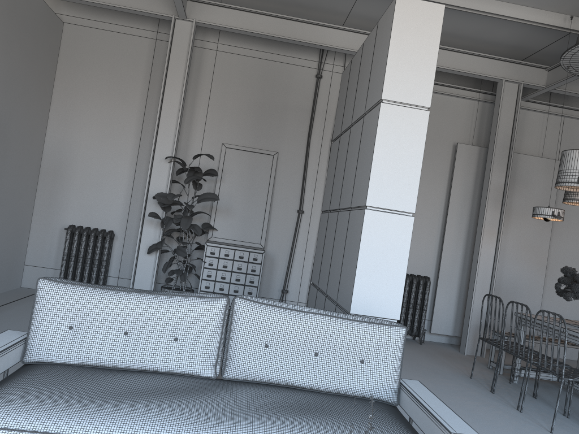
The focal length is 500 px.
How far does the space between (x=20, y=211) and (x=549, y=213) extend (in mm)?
6492

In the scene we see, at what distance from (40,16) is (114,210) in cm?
265

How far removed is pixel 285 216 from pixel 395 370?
470 cm

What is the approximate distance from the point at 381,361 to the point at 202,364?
0.99 metres

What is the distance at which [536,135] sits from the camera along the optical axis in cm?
776

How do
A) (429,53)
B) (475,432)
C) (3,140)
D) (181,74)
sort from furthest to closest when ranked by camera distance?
(181,74)
(3,140)
(429,53)
(475,432)

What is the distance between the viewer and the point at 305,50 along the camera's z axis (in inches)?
292

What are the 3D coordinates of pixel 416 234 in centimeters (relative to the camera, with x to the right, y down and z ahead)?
(191, 27, 755)

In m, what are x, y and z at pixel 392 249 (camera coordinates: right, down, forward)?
(0.78, 0.25, 3.80)

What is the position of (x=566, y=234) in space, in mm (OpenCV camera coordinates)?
(4312, 277, 7797)

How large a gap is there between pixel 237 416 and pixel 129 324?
0.80m

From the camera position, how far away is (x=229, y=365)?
2.70 meters

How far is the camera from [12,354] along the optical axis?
2473 mm

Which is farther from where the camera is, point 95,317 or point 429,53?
point 429,53

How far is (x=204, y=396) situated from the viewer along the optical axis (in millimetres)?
2356

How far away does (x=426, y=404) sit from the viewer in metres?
2.52

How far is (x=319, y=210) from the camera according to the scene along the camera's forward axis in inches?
292

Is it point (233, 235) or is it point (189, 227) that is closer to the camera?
point (189, 227)

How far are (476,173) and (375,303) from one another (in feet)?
14.7

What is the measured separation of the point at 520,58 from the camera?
288 inches

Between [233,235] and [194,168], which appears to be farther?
[233,235]

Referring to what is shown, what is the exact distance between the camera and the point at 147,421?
2.06 metres

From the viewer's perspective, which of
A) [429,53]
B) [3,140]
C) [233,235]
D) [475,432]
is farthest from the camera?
[233,235]
